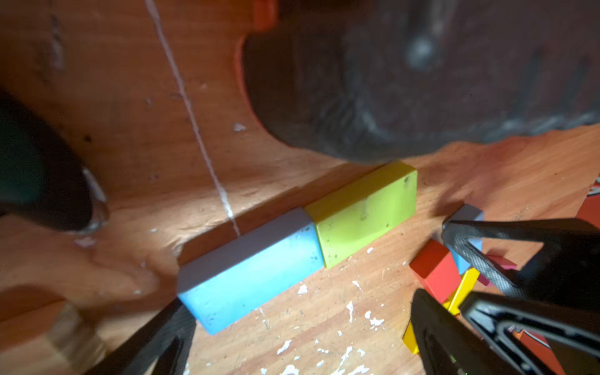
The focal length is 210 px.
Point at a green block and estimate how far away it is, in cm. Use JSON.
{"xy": [361, 211], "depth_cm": 10.3}
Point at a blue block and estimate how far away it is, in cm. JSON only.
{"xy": [236, 277], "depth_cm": 8.5}
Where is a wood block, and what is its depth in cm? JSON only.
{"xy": [432, 266], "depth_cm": 16.1}
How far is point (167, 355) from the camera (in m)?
0.081
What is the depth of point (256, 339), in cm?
12.3
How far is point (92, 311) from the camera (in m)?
0.078
